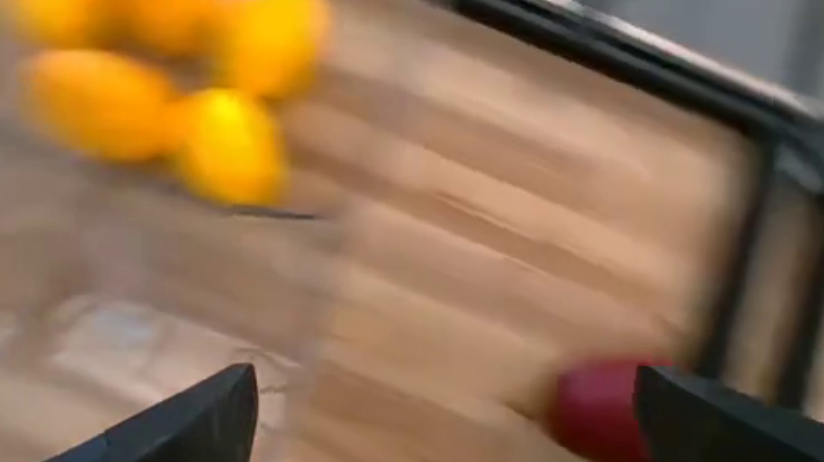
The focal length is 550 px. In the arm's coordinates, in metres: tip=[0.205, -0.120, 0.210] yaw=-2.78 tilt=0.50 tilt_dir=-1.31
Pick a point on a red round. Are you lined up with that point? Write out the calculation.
Red round: pixel (607, 413)
Spot straight below the gripper: (403, 374)
Offset right in the picture ≈ 0.108 m
Offset up in the picture ≈ -0.020 m
Picture right, in the arm's axes = (cos(yaw), sin(yaw)) = (cos(-2.78), sin(-2.78)) = (-0.935, -0.354)
Picture up, in the arm's axes = (-sin(yaw), cos(yaw)) = (0.354, -0.935)
Move = offset right × picture right + offset up × picture up = 0.108 × (-0.935, -0.354) + (-0.020) × (0.354, -0.935) = (-0.108, -0.020) m
Target = tip + move = (0.205, -0.120) + (-0.108, -0.020) = (0.097, -0.140) m
Length of the move = √((-0.108)² + (-0.020)²) = 0.110 m
Lined up (within 0.02 m)? 0.110 ≥ 0.02, so no
